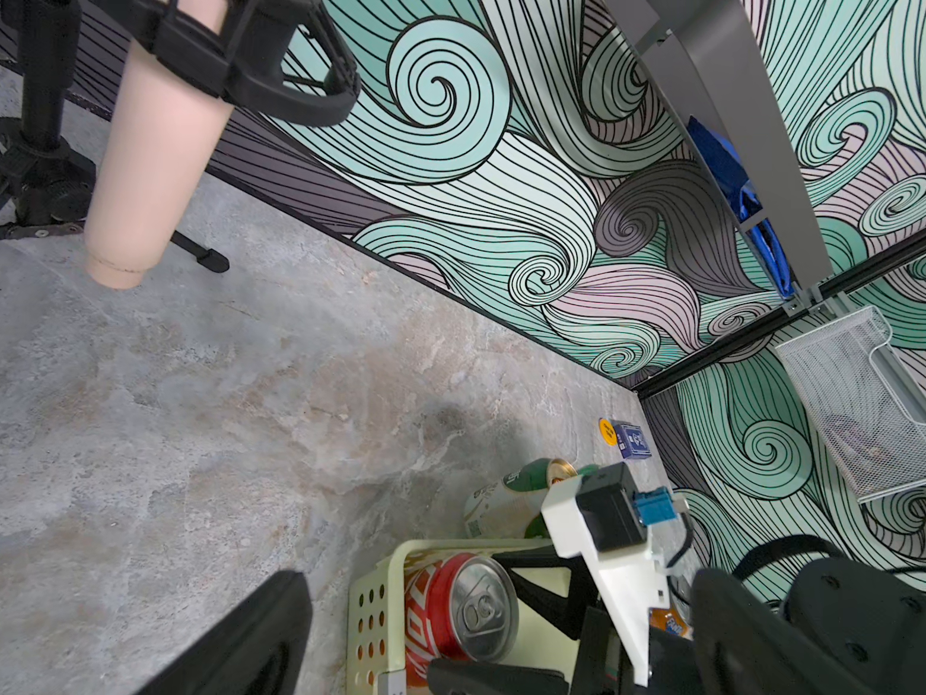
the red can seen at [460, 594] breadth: 3 inches.
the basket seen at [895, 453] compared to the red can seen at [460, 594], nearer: The red can.
